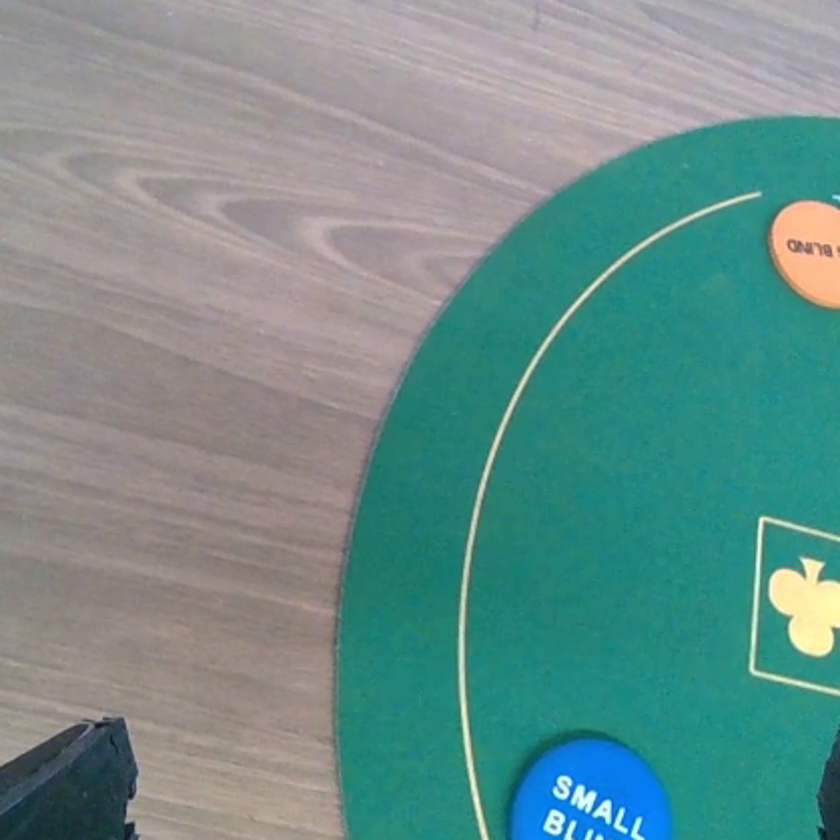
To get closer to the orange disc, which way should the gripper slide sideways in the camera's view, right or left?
right
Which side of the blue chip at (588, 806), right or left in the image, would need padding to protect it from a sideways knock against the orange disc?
right
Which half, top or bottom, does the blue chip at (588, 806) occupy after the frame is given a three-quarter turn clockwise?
top
